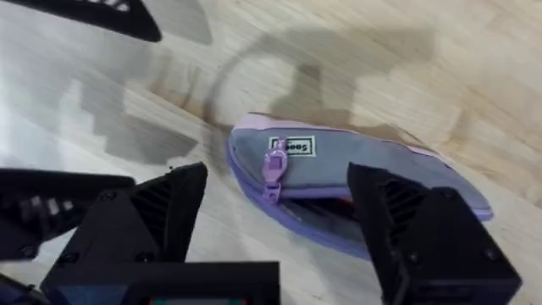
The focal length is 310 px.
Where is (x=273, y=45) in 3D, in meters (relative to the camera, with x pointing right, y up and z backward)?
(-0.002, 0.098, -0.297)

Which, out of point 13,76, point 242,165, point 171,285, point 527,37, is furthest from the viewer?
point 13,76

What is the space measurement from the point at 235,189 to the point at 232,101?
0.307 ft

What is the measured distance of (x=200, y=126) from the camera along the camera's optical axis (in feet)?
1.044

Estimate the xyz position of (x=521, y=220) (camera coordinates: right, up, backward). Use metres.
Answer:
(0.255, -0.076, -0.320)

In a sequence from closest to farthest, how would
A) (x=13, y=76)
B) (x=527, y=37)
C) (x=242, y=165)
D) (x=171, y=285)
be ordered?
(x=171, y=285) < (x=242, y=165) < (x=527, y=37) < (x=13, y=76)

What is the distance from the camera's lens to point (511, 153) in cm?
30.6

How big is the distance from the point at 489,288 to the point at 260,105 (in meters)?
0.243

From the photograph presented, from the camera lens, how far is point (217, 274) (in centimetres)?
9.1

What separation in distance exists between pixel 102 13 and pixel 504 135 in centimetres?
35.2

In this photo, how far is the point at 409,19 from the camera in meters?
0.285

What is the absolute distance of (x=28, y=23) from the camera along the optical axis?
0.305m

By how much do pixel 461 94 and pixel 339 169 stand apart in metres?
0.154

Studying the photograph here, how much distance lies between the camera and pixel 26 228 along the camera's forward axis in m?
0.168

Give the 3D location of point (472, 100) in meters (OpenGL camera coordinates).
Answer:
(0.190, 0.045, -0.297)

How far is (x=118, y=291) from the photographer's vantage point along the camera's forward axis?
0.092 m

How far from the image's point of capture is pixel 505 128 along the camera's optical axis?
0.301 m

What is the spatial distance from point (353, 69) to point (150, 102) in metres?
0.205

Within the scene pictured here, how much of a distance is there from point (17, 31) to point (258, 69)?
24.3 centimetres

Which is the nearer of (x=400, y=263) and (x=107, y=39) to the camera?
(x=400, y=263)

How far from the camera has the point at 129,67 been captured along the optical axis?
30.9 cm

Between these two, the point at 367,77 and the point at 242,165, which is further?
the point at 367,77
